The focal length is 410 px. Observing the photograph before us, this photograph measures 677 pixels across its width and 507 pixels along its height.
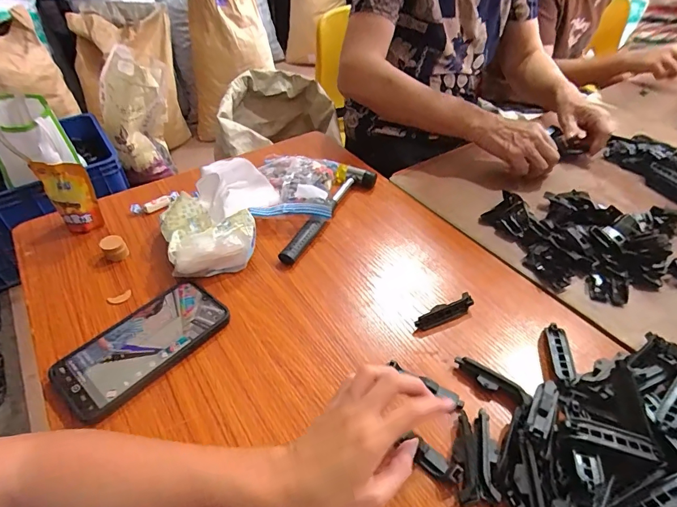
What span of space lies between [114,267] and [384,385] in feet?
1.25

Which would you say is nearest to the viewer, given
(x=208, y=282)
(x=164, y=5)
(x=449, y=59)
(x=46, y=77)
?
(x=208, y=282)

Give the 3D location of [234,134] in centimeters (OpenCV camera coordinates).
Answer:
(-22.5, -25.6, 88.1)

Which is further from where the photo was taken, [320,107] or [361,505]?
[320,107]

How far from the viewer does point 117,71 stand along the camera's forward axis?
1516 mm

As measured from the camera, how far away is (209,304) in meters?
0.45

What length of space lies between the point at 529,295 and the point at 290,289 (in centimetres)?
28.3

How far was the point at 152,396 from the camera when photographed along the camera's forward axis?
0.39 metres

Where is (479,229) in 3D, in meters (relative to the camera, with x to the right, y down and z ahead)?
(0.196, -0.033, 0.567)

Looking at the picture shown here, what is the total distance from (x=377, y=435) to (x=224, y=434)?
14.9 cm

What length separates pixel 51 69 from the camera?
1.67 m

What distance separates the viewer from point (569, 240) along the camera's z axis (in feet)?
1.71

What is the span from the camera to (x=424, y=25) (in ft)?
2.52

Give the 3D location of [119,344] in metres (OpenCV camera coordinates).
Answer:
(-0.222, 0.092, 0.415)

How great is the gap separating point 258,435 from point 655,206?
23.79 inches

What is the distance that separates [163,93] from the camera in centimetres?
158.5

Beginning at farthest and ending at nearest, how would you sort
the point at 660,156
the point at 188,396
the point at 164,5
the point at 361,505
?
1. the point at 164,5
2. the point at 660,156
3. the point at 188,396
4. the point at 361,505

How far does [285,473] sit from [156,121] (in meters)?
1.75

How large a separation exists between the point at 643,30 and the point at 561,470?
5.787 ft

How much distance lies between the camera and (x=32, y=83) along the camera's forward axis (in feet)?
4.89

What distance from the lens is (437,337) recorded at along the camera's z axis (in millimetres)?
435

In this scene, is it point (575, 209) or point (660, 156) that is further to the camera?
point (660, 156)

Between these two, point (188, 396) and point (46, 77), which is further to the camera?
point (46, 77)
